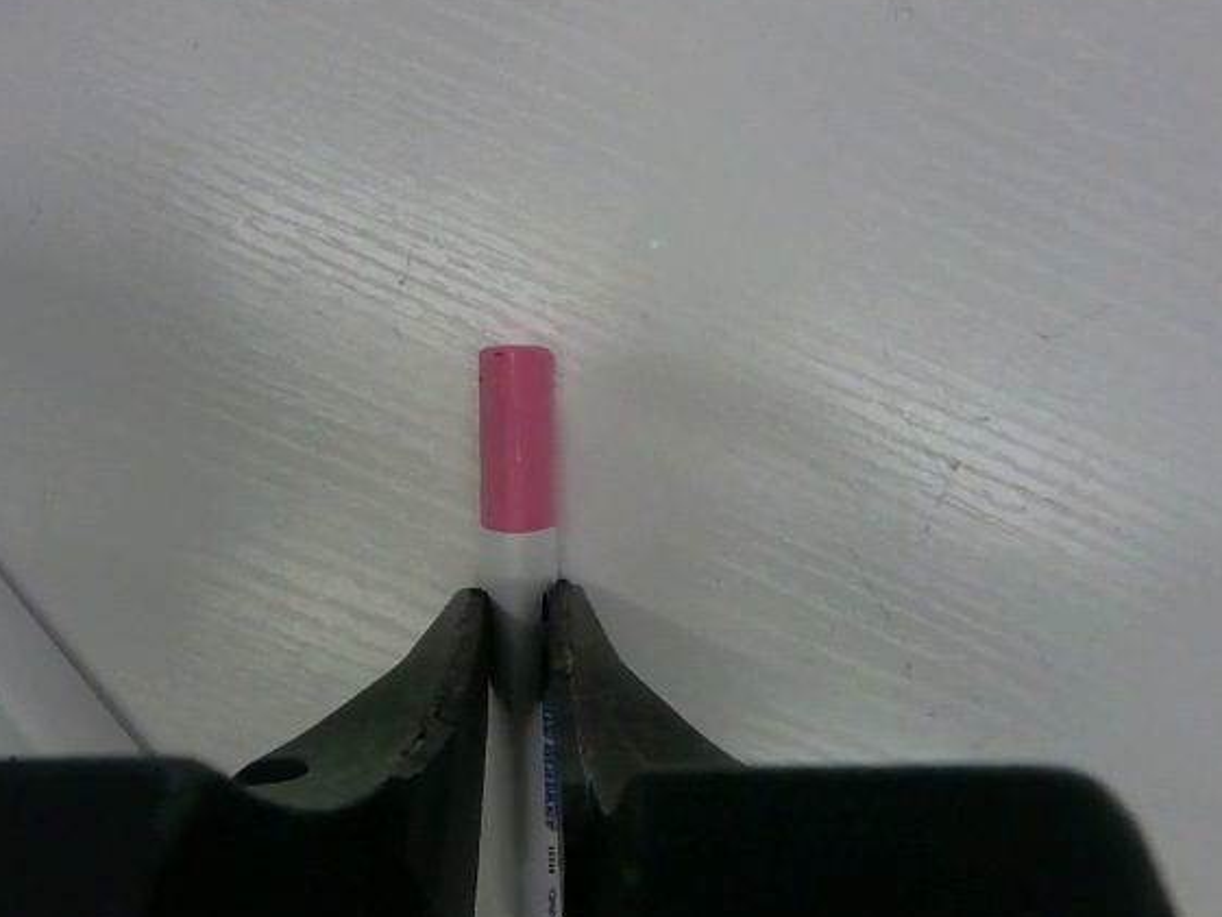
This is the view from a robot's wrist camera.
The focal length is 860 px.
Input: The pink cap at (517, 432) width?
Output: 1.3 centimeters
Input: What is the longest measurement of the pink cap at (517, 432)?
Output: 3.0 centimeters
